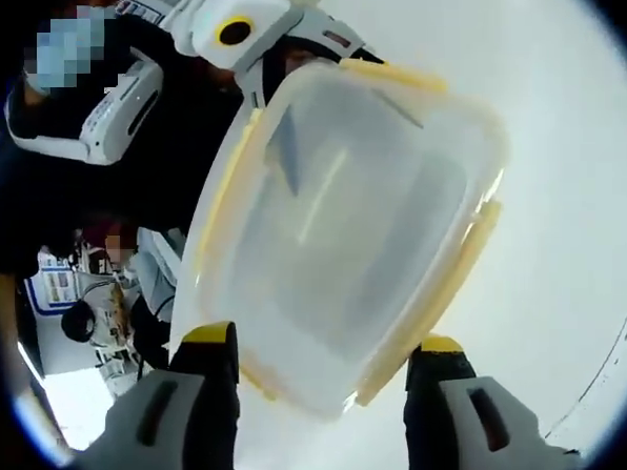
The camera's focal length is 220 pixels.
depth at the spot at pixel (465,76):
13.3 centimeters
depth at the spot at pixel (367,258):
17.5 centimeters
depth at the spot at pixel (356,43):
11.2 centimeters
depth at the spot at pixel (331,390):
18.3 centimeters
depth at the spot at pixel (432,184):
15.3 centimeters
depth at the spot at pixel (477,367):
12.6 centimeters
